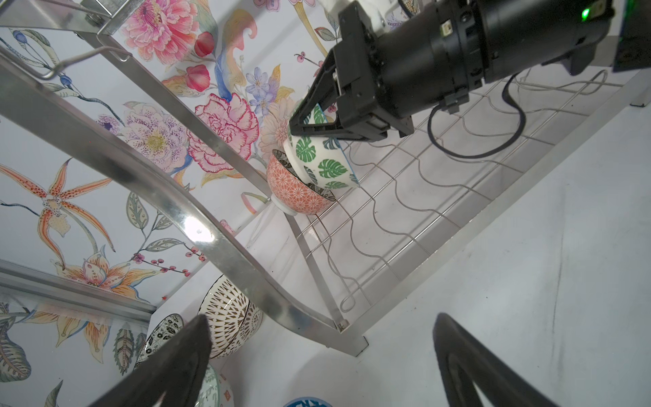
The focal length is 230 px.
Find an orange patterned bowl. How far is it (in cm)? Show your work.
Pixel: (295, 197)
Opposite edges: (267, 168), (319, 212)
Size in pixels = sqrt((319 - 267)^2 + (212 - 168)^2) = 68 px
Actual size ≈ 9.1 cm
Depth = focal length * actual size / size in pixels = 230 * 9.1 / 68 = 30.8 cm
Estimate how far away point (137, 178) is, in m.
0.140
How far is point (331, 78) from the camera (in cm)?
18.9
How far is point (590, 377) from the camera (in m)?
0.161
